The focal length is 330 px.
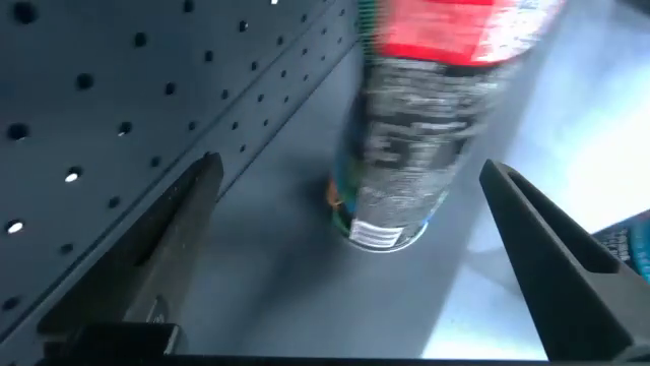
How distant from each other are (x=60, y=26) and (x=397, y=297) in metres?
0.186

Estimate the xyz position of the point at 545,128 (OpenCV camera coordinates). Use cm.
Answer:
(17.5, -4.7, 26.0)

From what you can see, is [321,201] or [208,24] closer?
[208,24]

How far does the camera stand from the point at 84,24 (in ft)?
0.331

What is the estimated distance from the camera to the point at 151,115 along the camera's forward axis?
0.138 metres

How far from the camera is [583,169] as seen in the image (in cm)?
24.2

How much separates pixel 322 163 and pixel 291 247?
6.3cm

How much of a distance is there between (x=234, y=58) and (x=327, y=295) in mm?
134

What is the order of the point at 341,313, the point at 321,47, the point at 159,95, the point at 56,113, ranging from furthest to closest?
the point at 321,47 > the point at 341,313 > the point at 159,95 > the point at 56,113

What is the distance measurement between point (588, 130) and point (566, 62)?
3.21 inches

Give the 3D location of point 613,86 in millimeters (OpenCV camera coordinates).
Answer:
(252, -88, 286)

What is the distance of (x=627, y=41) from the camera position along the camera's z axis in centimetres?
31.9

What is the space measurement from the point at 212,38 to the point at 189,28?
0.047 ft

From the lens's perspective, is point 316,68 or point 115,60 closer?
point 115,60

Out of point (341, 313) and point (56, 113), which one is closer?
point (56, 113)

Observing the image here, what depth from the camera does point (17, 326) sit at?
0.129 metres

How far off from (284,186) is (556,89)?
0.815 feet

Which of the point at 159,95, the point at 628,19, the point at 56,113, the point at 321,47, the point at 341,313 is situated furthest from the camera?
the point at 628,19

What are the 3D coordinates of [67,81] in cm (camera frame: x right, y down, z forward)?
(-8.2, -3.4, 10.4)

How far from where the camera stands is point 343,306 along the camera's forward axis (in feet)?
0.598

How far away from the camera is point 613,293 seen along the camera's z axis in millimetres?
74

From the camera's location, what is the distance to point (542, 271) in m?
0.091

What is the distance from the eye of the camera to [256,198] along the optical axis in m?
0.214
